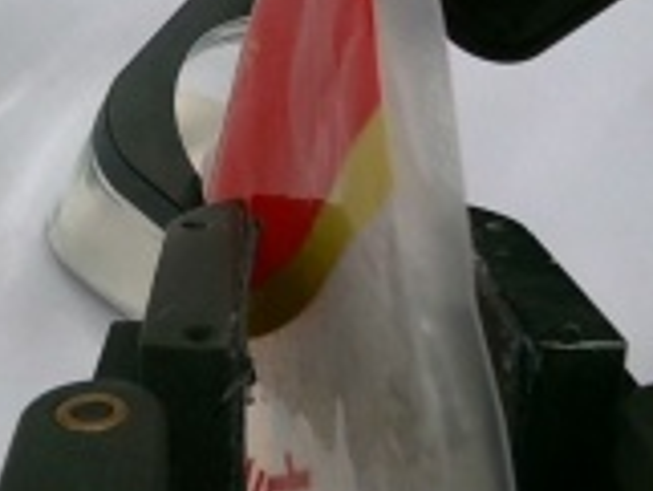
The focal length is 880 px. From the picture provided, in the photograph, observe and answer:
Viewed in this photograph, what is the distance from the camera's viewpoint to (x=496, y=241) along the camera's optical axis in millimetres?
100

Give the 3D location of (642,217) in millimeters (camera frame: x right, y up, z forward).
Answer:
(128, 11, 370)

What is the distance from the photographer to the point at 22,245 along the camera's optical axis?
10.04 inches

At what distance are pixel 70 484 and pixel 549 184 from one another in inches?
12.17

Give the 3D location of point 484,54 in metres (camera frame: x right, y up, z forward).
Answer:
(0.039, 0.048, 0.227)

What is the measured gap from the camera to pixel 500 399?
8.4 centimetres

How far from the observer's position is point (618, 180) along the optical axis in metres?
0.37

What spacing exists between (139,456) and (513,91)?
312mm

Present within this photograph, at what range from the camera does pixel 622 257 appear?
1.179 ft

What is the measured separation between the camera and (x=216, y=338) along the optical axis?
79 millimetres

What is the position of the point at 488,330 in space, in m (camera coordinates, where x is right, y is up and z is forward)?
(0.016, -0.008, 0.088)

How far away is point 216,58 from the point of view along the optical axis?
0.21 metres

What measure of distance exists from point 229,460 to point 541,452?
2.8 centimetres

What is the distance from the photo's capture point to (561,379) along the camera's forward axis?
0.08 m

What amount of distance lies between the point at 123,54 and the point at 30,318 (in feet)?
0.31

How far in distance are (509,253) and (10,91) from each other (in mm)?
212

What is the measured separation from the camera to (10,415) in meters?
0.24

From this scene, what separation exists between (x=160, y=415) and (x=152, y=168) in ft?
0.41
